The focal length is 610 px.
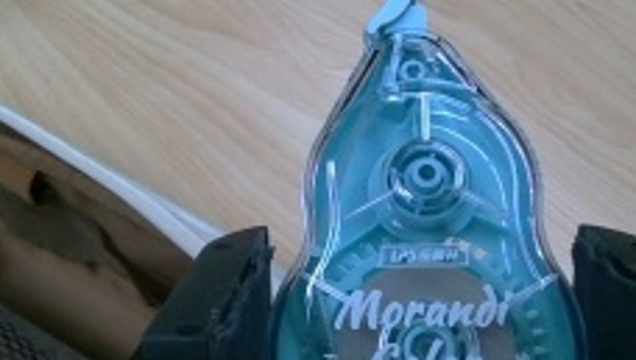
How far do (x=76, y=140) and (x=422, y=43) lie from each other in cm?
26.4

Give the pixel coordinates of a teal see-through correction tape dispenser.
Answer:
(425, 311)

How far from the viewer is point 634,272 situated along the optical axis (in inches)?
3.05

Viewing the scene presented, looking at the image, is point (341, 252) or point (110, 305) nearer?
point (341, 252)

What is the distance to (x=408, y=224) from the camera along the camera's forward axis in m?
0.086

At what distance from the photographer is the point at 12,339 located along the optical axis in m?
0.211

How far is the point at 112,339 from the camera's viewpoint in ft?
0.856

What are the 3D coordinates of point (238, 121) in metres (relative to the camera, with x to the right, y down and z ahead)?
(-0.040, -0.030, 0.321)

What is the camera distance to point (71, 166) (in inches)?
7.11

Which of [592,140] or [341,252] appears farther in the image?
[592,140]

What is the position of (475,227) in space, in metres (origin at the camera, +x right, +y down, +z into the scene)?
(0.023, 0.007, 0.085)

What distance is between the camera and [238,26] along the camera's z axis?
1.165ft

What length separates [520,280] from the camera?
3.25 inches

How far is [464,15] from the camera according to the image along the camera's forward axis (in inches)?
13.92

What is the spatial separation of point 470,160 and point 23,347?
0.598 feet

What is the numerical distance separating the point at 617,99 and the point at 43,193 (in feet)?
0.915

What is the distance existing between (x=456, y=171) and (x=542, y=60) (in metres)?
0.276

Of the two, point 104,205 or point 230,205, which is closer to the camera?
point 104,205
